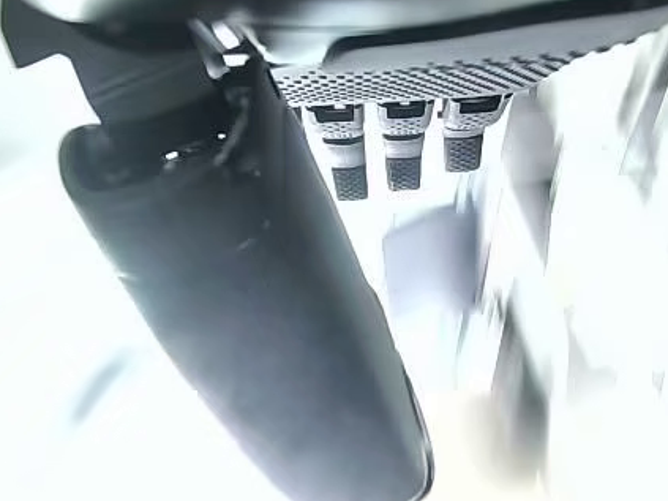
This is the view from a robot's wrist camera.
Pixel (591, 48) is at a depth of 6.0 cm.
Pixel (390, 459) has a depth from the camera of 9.7 cm.
Taking depth into account, pixel (591, 48) and pixel (409, 73) are 2.5 cm apart.
